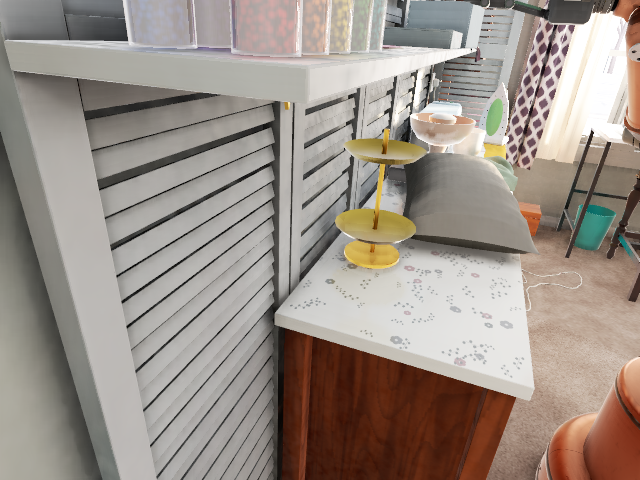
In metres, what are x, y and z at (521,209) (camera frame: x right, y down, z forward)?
(1.385, -0.210, 2.817)

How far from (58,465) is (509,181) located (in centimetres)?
133.6

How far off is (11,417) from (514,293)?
2.523 feet

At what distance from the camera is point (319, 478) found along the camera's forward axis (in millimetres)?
1073

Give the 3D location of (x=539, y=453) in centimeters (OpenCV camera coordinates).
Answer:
(70.7, 68.7, 131.9)

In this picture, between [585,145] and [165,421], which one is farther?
[585,145]

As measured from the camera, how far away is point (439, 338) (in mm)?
652

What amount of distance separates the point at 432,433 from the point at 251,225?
0.62 metres

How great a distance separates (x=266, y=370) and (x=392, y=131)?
0.91 m

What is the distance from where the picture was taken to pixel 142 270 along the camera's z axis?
1.282 ft

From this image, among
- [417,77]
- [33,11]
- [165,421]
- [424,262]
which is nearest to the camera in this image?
[33,11]

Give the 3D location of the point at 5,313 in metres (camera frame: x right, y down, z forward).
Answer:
(-0.249, 0.058, 0.325)

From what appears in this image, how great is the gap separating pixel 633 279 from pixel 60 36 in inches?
114.45

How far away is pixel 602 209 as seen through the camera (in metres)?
2.71

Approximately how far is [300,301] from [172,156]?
352 millimetres

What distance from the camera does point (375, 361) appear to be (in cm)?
84.5

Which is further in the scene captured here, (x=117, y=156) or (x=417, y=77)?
(x=417, y=77)

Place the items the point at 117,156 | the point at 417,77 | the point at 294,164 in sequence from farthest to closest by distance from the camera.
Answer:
the point at 417,77 → the point at 294,164 → the point at 117,156

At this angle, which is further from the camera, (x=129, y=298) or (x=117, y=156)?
(x=129, y=298)

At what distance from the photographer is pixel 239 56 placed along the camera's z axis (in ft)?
0.66

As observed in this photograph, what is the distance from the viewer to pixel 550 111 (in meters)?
2.62

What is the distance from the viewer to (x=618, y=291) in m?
2.24

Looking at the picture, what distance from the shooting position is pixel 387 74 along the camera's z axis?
307 mm
